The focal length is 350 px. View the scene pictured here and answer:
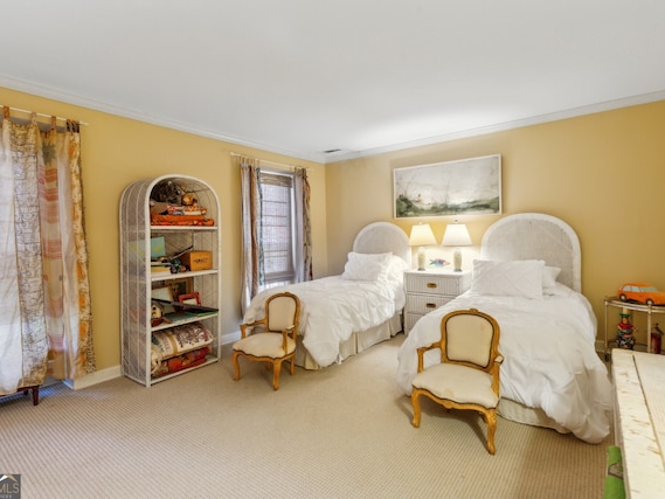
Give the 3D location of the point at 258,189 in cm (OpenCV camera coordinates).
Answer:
(-98, -79, 467)

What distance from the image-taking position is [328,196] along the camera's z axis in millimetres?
5919

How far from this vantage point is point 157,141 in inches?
147

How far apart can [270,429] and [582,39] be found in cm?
339

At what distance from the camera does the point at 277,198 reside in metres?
5.21

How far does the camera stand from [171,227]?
11.1 ft

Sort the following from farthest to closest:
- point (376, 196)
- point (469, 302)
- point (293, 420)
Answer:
point (376, 196)
point (469, 302)
point (293, 420)

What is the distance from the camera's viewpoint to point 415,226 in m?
4.77

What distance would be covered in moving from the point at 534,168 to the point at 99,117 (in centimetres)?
460

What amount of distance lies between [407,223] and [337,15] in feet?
11.0

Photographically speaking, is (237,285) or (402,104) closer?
(402,104)

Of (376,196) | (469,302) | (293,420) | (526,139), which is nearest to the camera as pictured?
(293,420)

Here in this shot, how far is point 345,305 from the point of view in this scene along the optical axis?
367 centimetres

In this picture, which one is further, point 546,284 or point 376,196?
point 376,196

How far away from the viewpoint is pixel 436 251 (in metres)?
4.84

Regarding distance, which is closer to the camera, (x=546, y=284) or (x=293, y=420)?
(x=293, y=420)

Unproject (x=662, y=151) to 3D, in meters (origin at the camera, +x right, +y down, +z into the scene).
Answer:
(3.14, -0.94, 3.50)

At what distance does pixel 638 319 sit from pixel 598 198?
4.19ft

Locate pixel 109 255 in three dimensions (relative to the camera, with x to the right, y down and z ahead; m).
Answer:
(-2.17, 0.06, 3.36)

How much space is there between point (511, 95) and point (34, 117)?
416 cm

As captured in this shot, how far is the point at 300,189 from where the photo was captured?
532cm

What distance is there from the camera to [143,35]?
7.33 ft

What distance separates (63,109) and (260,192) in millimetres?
2210
